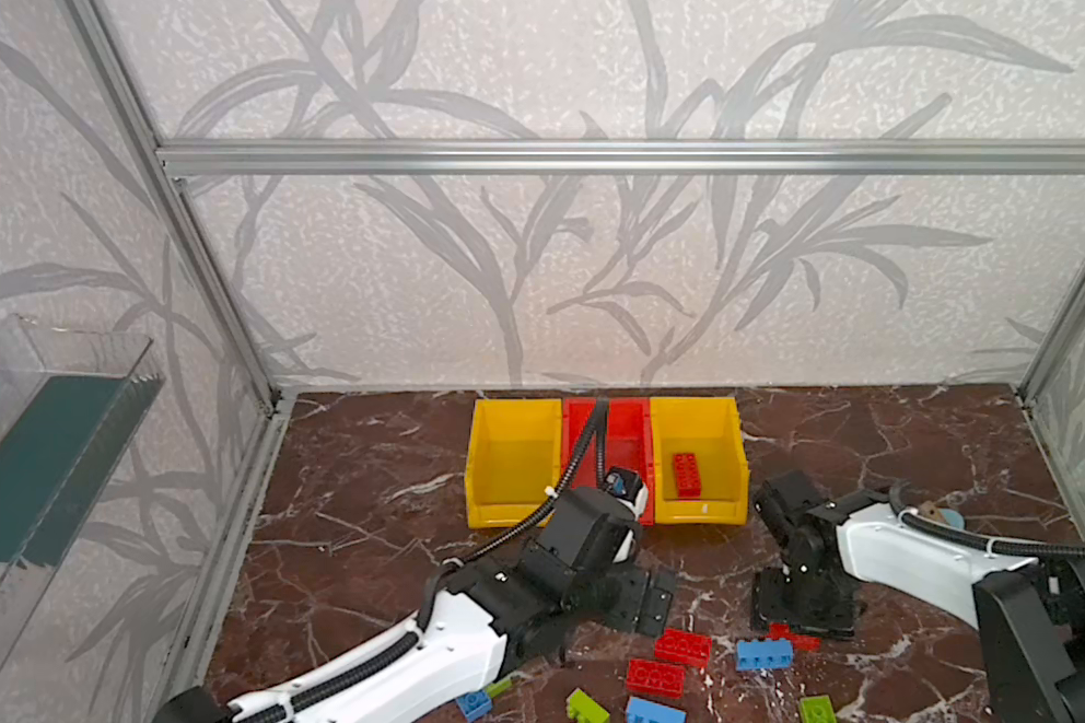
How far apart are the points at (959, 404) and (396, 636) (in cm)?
97.6
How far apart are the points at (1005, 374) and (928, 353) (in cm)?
13.4
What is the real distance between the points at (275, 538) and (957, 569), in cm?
84.7
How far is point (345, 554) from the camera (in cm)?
104.9
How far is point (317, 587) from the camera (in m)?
1.018
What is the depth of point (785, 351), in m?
1.229
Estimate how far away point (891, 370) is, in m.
1.262
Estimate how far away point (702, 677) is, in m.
0.936
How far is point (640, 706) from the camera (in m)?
0.884
